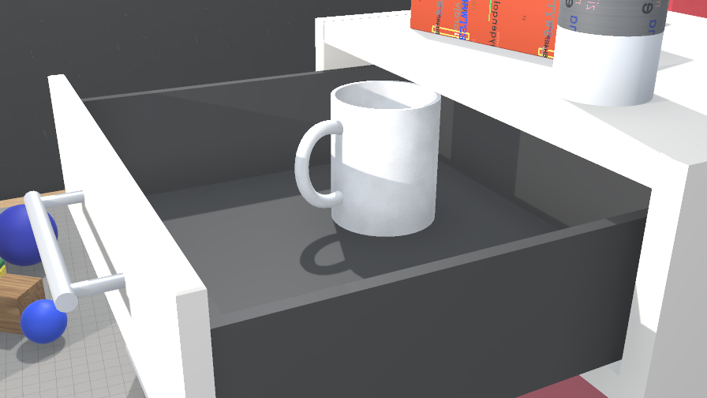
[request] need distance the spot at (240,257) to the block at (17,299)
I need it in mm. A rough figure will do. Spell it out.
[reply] Two hundred eighty-two millimetres
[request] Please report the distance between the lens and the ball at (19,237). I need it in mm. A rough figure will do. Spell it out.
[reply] Seven hundred ninety-one millimetres
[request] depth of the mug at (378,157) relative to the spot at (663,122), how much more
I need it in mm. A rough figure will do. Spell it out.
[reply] One hundred thirty millimetres
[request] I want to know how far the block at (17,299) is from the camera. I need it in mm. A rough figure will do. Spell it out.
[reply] Six hundred ninety-four millimetres
